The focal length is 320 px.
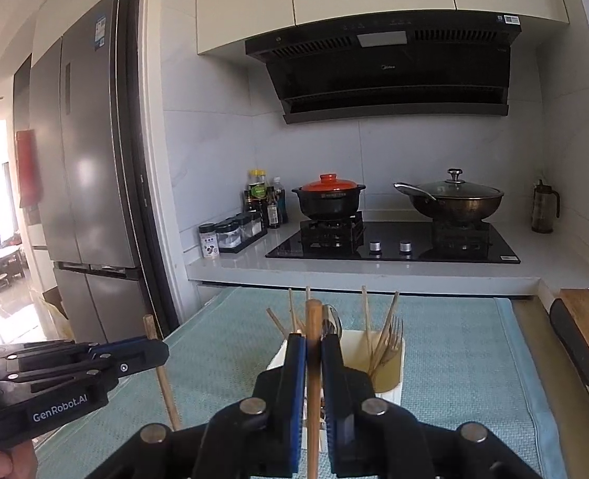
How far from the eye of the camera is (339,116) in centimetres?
118.2

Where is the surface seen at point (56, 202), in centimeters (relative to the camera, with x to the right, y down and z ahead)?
(-109.5, -18.2, 118.0)

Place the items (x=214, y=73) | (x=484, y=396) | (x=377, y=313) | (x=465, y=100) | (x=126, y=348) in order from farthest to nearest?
(x=214, y=73), (x=465, y=100), (x=377, y=313), (x=484, y=396), (x=126, y=348)

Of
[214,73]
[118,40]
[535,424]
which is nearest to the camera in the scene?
[535,424]

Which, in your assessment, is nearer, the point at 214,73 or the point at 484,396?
the point at 484,396

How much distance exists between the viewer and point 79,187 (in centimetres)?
106.2

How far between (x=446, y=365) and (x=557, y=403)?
220 millimetres

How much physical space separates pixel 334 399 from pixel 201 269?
0.963 metres

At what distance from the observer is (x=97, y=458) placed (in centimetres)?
33.9

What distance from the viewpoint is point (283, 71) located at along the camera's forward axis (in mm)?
1088

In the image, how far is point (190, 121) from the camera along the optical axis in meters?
1.008

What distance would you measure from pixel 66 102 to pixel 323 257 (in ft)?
3.918

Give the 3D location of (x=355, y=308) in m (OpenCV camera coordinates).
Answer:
(0.143, 0.161, 0.738)

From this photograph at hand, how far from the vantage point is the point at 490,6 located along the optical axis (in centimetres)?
61.9

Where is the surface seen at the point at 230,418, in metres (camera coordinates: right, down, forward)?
(-0.016, 0.044, 0.070)

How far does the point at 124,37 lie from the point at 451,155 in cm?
125.0

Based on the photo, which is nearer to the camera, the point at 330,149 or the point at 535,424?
the point at 535,424

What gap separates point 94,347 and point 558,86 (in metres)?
1.322

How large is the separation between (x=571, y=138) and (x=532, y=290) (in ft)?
1.852

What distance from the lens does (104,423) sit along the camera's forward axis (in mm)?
416

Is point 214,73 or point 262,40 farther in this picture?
point 214,73

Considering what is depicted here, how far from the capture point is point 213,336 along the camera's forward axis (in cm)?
68.3

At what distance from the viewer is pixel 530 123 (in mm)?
959
